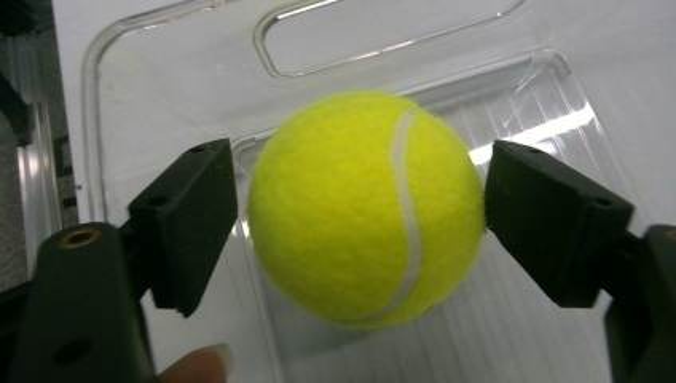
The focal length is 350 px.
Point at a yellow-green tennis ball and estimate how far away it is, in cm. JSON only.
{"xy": [367, 193], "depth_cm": 8.1}
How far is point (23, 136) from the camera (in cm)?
96.0
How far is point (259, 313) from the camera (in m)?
0.137
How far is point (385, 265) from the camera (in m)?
0.082
